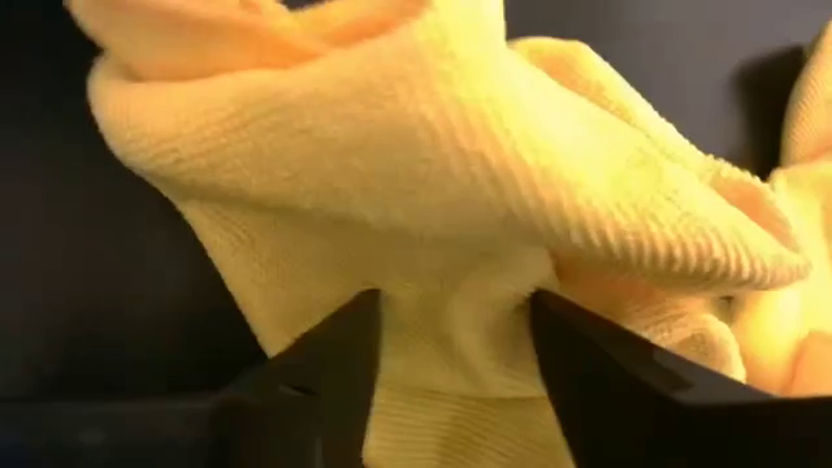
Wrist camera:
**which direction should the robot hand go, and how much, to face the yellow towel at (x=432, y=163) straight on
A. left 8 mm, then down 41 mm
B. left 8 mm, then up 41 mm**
B

